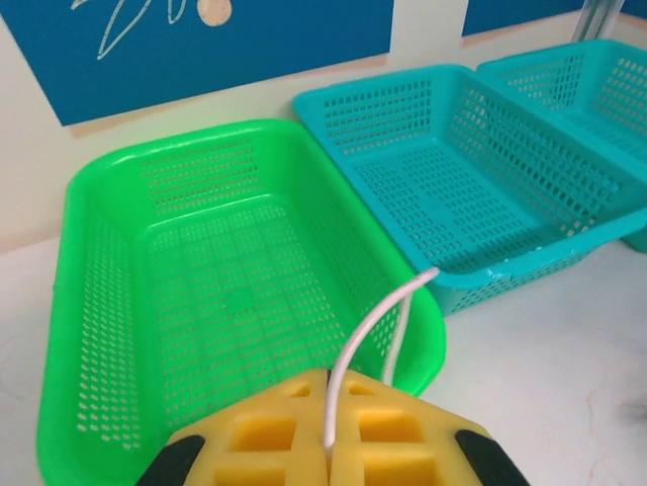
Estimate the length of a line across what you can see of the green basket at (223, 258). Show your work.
Real size ≈ 27.3 cm
Edge pixels: (46, 363), (346, 184)
Size in the image = √((346 − 46)² + (363 − 184)²) = 349 px
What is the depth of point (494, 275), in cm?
29.4
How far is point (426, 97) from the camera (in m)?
0.572
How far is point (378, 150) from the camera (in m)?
0.584
